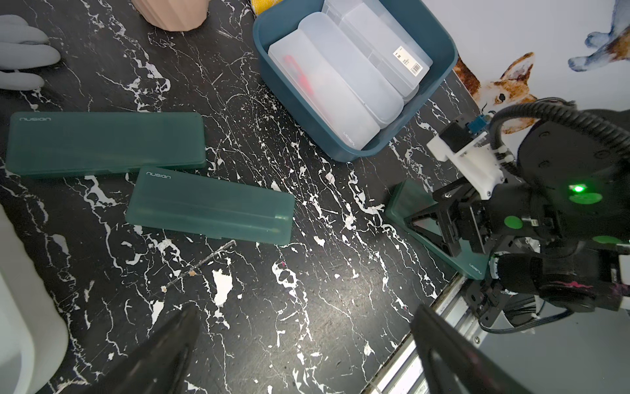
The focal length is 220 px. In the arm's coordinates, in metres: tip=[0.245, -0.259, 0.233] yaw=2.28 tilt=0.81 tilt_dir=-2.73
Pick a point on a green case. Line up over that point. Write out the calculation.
Green case: pixel (60, 144)
Going straight down, the gripper lands at: (260, 281)
Error right in the picture ≈ -0.234 m
Error up in the picture ≈ 0.144 m
Picture right, in the arm's axes = (cos(yaw), sin(yaw)) = (cos(2.28), sin(2.28)) = (-0.651, 0.759)
Picture up, in the arm's axes = (-sin(yaw), cos(yaw)) = (-0.759, -0.651)
Move = error right × picture right + error up × picture up = -0.234 × (-0.651, 0.759) + 0.144 × (-0.759, -0.651) = (0.043, -0.271) m
Target = tip + move = (0.245, -0.259) + (0.043, -0.271) = (0.288, -0.530) m
Length of the move = √(0.043² + (-0.271)²) = 0.274 m
Lined up to begin with (within 0.02 m)? 0.274 ≥ 0.02, so no
